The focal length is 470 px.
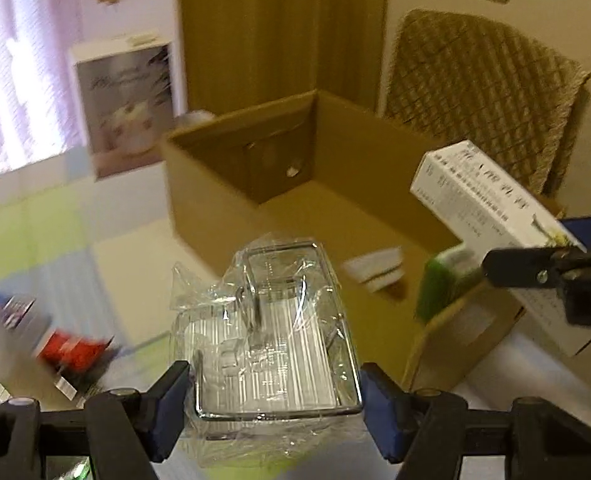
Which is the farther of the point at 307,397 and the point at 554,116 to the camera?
the point at 554,116

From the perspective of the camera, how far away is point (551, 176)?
0.784 m

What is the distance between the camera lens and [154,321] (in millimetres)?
429

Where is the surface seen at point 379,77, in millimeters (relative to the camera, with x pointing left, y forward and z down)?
(-204, 1080, -396)

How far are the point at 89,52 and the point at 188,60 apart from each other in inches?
9.57

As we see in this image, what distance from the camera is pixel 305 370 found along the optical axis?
0.153m

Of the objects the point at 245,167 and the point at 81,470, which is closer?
the point at 81,470

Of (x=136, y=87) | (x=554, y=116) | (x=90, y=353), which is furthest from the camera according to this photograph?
(x=554, y=116)

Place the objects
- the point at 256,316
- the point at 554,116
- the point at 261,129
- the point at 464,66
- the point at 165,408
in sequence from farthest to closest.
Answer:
the point at 464,66 > the point at 554,116 > the point at 261,129 > the point at 256,316 > the point at 165,408

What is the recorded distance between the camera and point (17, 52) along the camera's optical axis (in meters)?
1.208

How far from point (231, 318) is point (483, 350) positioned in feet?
0.959

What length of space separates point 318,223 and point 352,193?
0.064 m

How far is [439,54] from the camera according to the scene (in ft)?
2.803

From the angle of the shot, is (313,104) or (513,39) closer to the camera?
(313,104)

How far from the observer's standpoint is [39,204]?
0.581 meters

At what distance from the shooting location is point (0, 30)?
113.6 cm

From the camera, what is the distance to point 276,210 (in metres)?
0.580

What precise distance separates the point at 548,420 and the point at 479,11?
3.035ft

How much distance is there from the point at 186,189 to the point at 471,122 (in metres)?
0.624

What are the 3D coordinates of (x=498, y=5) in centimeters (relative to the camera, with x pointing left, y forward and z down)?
(-39.3, 76.2, -45.4)

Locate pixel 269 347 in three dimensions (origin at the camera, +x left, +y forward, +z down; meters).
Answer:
(0.009, 0.160, 0.037)

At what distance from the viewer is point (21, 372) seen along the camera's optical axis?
31.5 centimetres

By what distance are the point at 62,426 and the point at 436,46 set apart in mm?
944
